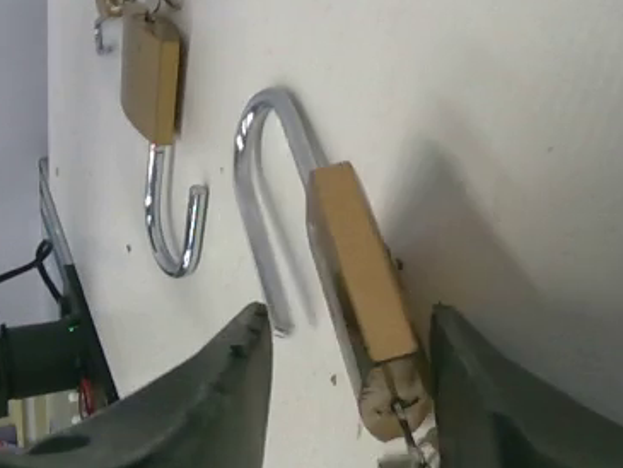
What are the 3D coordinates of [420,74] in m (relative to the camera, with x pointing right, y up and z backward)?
(0.026, 0.038, -0.156)

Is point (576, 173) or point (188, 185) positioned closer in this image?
point (576, 173)

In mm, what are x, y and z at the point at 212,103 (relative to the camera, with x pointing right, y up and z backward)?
(-41, 55, -282)

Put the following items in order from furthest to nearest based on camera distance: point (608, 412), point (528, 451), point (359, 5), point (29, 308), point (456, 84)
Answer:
1. point (29, 308)
2. point (359, 5)
3. point (456, 84)
4. point (608, 412)
5. point (528, 451)

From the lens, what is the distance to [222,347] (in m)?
0.115

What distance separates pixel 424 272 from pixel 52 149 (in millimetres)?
660

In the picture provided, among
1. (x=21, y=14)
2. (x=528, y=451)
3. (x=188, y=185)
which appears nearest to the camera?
(x=528, y=451)

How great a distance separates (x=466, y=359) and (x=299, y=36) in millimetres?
135

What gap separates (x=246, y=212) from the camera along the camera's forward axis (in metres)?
0.249

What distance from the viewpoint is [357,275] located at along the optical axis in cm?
12.7

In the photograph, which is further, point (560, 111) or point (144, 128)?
point (144, 128)

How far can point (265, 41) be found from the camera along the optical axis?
0.232 m

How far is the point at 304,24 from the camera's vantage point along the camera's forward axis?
0.205m

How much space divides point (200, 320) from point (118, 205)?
16.7 cm

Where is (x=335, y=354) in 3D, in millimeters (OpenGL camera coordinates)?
(8, -37, -205)

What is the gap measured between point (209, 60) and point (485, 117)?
17.2 centimetres

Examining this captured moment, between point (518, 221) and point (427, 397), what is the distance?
41mm

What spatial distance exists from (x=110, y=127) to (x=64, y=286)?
260mm

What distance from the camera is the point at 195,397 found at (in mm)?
92

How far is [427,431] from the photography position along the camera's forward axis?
15.5 centimetres

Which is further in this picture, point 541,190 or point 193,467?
point 541,190

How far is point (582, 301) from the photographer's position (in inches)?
4.66

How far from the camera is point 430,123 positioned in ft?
0.505
